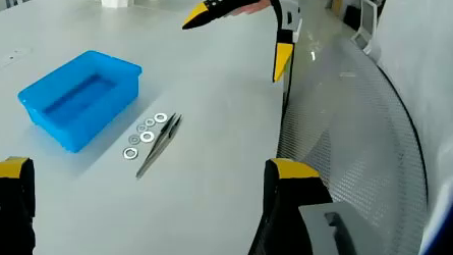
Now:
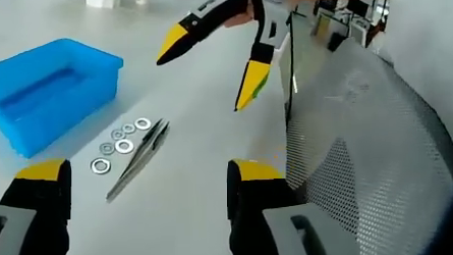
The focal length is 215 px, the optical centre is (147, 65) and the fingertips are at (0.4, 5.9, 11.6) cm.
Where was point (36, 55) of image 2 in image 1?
[69, 68]
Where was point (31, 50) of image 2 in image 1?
[64, 65]
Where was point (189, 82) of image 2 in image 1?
[200, 76]
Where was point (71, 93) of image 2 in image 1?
[104, 99]
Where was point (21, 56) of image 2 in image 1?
[58, 71]
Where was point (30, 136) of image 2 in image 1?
[76, 137]
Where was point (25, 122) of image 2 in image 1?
[74, 128]
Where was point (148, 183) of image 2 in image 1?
[166, 164]
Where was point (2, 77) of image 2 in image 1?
[44, 90]
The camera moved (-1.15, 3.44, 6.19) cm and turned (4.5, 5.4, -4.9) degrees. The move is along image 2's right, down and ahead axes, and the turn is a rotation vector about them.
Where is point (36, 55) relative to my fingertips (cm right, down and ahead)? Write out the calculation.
Match in image 1: (69, 68)
Lens distortion: too large to triangulate
Depth ≈ 27.9 cm
Right of the camera ≈ -15.9 cm
Down from the camera ≈ -1.4 cm
Offset = (right, down, depth) - fingertips = (-15.9, -1.4, 27.9) - (0.4, 5.9, 11.6) = (-16.3, -7.3, 16.3) cm
Between the fingers? no
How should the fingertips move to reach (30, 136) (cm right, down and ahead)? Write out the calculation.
Match in image 1: (76, 137)
Lens distortion: too large to triangulate
Depth ≈ 16.8 cm
Right of the camera ≈ -10.7 cm
Down from the camera ≈ 6.5 cm
Offset = (right, down, depth) - fingertips = (-10.7, 6.5, 16.8) - (0.4, 5.9, 11.6) = (-11.1, 0.6, 5.2) cm
Between the fingers? no
